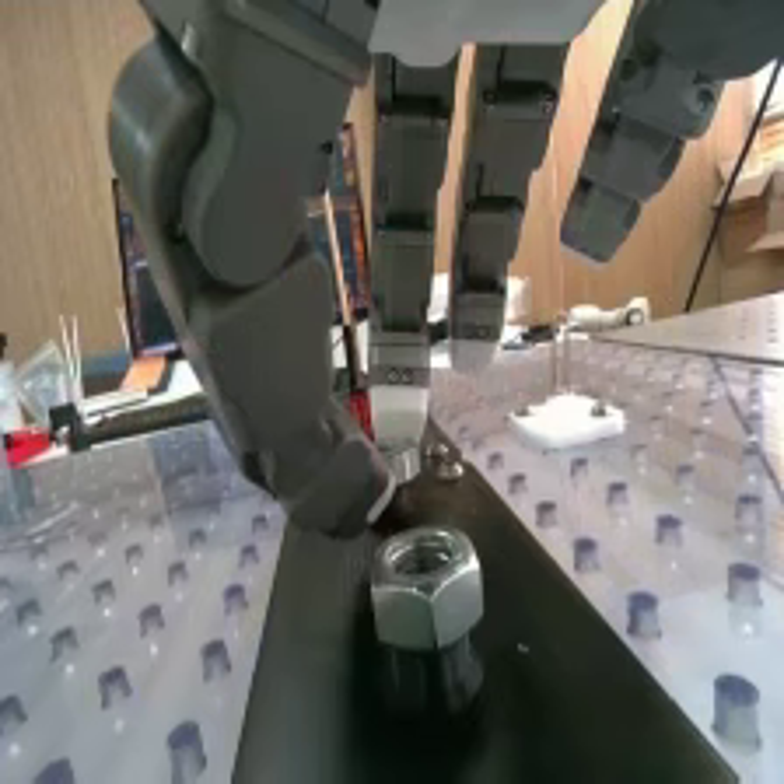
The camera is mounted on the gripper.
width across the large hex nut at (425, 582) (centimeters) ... 1.8
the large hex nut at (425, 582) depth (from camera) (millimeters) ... 77
